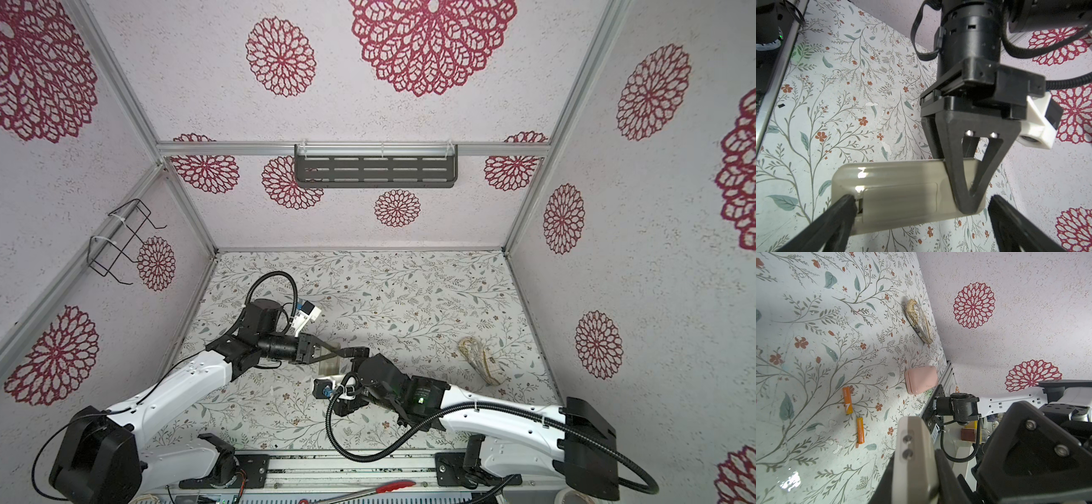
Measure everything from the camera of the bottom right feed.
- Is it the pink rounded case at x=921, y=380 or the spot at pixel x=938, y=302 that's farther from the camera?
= spot at pixel x=938, y=302
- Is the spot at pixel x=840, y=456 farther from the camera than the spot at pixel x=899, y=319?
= Nope.
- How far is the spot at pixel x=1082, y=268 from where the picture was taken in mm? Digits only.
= 463
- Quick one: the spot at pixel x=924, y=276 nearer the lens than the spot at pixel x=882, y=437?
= Nope.
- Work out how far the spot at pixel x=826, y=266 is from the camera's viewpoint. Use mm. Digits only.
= 236
